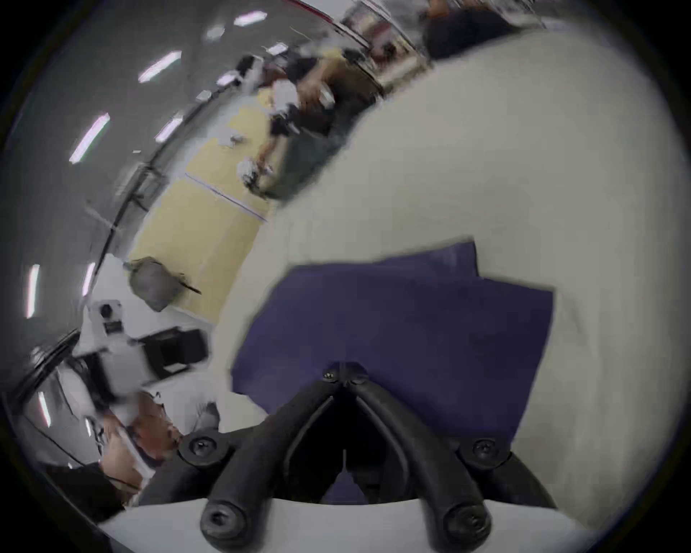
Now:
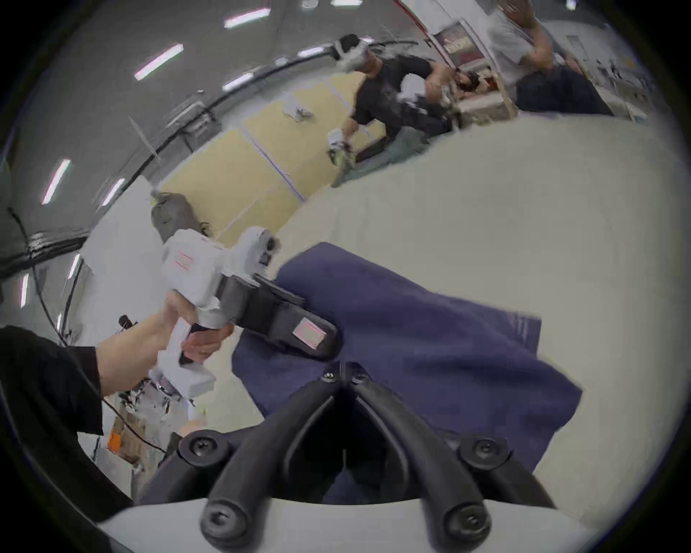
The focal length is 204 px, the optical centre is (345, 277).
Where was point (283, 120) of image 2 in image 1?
[222, 152]
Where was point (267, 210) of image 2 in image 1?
[235, 241]
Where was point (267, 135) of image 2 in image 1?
[210, 171]
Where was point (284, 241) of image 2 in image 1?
[255, 266]
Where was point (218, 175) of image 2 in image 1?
[178, 226]
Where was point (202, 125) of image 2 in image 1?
[149, 184]
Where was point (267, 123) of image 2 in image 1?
[207, 160]
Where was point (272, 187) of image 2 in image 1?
[232, 218]
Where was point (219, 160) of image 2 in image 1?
[174, 211]
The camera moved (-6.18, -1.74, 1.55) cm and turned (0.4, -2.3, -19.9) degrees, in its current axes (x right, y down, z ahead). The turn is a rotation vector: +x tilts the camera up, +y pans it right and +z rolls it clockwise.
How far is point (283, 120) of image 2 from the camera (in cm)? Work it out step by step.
In image 1: (222, 152)
Lens distortion: too large to triangulate
Depth by eye ≈ 140.4 cm
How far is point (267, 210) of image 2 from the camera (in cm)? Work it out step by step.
In image 1: (235, 241)
Lens distortion: too large to triangulate
Depth by eye ≈ 153.1 cm
